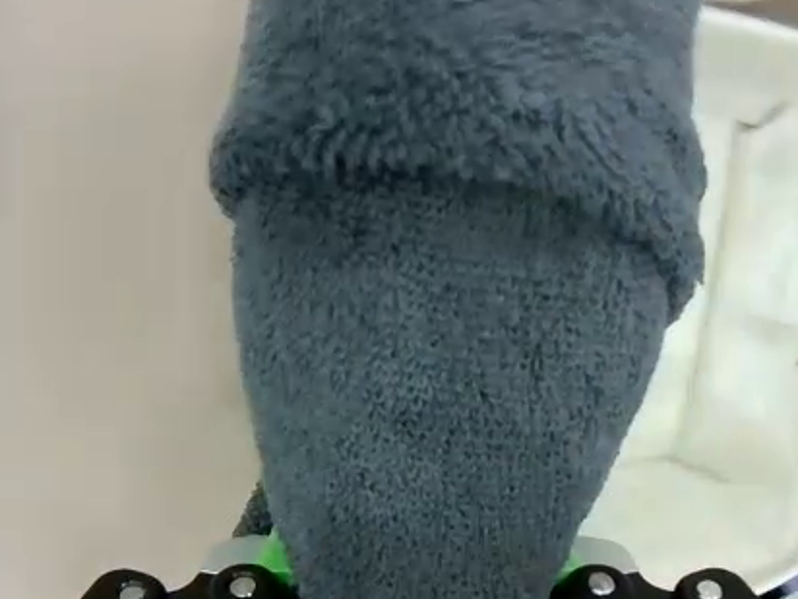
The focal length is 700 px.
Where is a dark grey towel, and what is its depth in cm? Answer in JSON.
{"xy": [458, 177], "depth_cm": 8.7}
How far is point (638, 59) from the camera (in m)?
0.090
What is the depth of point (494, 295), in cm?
9.1
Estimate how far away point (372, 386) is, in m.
0.095
